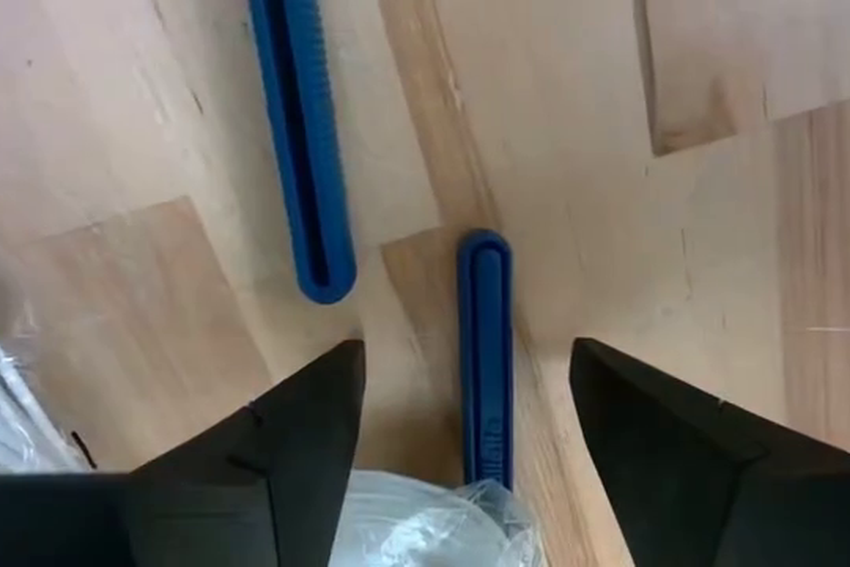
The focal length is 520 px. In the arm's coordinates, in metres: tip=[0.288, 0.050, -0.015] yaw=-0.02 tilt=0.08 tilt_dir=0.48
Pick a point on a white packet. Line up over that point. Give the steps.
White packet: at (417, 528)
Going straight down, the gripper lands at: (478, 368)
Gap right in the picture ≈ -0.013 m
Gap up in the picture ≈ -0.032 m
Picture right, in the arm's axes = (cos(yaw), sin(yaw)) = (cos(-0.02), sin(-0.02)) = (1.000, -0.020)
Picture up, in the arm's axes = (-sin(yaw), cos(yaw)) = (0.020, 1.000)
Move = gap right · picture right + gap up · picture up = -0.013 · (1.000, -0.020) + (-0.032) · (0.020, 1.000) = (-0.014, -0.032) m
Target = tip + move = (0.288, 0.050) + (-0.014, -0.032) = (0.274, 0.018) m
Distance to move = √((-0.014)² + (-0.032)²) = 0.035 m
Already lined up (within 0.02 m)? 0.035 ≥ 0.02, so no
